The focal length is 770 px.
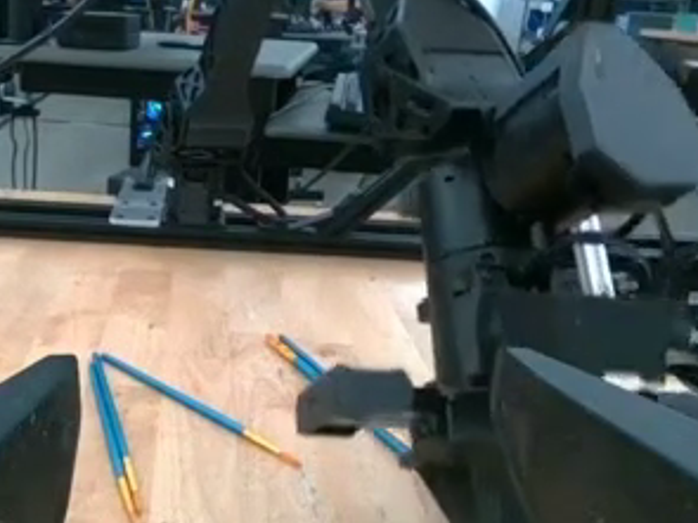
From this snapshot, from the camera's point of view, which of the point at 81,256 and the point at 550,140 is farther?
the point at 81,256

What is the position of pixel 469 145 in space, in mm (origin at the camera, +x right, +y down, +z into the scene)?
(54, -54, 373)

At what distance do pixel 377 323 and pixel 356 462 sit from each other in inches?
7.99

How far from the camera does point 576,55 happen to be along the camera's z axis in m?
0.33

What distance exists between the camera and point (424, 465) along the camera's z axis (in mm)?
345

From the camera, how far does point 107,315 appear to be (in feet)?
1.89

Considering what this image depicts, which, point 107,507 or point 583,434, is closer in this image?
point 583,434

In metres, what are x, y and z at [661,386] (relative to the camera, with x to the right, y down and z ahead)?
(0.119, 0.049, 0.325)

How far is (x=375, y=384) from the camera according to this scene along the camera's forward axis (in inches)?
12.88

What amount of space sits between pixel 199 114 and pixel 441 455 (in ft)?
1.53

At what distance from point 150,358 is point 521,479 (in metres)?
0.45

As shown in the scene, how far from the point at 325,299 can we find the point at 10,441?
59.3 centimetres

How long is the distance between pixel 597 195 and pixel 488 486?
0.413ft

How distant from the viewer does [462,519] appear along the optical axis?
0.34 m

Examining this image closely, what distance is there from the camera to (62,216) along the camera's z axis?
2.491 feet

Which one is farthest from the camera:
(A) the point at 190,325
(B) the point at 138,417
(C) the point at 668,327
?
(A) the point at 190,325

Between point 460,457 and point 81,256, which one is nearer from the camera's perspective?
point 460,457

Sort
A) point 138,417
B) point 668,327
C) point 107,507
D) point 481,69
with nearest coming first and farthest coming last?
point 668,327
point 107,507
point 481,69
point 138,417

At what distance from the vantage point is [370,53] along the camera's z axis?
0.42m

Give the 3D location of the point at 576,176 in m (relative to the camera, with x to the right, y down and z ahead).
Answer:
(0.084, -0.033, 0.311)

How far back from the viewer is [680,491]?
76mm

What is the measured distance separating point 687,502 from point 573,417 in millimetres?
18

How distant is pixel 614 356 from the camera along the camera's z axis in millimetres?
312
